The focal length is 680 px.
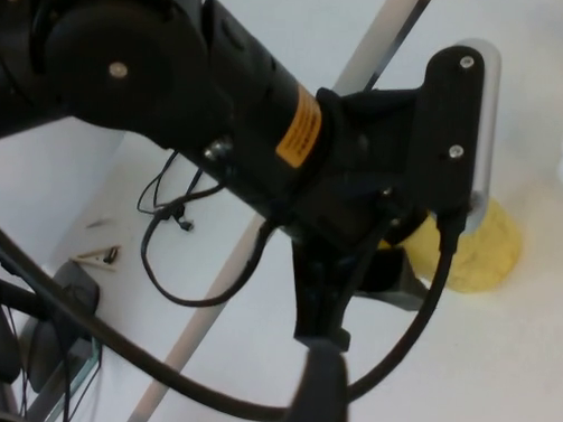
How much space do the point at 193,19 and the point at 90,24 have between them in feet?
0.12

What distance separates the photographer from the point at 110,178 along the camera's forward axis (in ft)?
3.77

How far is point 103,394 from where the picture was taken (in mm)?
784

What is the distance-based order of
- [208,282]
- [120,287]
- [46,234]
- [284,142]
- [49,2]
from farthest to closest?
[46,234] > [120,287] > [208,282] > [284,142] > [49,2]

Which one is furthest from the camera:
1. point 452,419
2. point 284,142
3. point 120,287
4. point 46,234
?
point 46,234

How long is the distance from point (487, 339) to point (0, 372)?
21.44 inches

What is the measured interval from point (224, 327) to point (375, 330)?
211 millimetres

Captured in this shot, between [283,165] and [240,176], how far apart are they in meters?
0.02

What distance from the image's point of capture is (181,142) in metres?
0.27

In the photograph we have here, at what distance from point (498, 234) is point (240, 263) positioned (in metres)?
0.37

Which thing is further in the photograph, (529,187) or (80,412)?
(80,412)

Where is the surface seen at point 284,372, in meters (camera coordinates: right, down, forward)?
(0.003, 0.131, 0.550)

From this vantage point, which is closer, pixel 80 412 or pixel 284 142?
pixel 284 142

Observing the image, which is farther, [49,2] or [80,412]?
[80,412]

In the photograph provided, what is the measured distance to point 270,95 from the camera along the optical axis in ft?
0.91

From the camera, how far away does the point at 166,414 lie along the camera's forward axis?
664mm

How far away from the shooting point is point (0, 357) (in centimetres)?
73.6

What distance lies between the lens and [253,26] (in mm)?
974

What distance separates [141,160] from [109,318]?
29.0cm

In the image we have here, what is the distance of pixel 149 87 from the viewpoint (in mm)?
241

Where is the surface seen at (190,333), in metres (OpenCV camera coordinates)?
(-0.094, 0.127, 0.704)

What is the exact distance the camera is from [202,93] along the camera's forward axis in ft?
0.82

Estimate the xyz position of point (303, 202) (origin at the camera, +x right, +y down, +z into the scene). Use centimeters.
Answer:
(1.0, -0.4, 29.8)
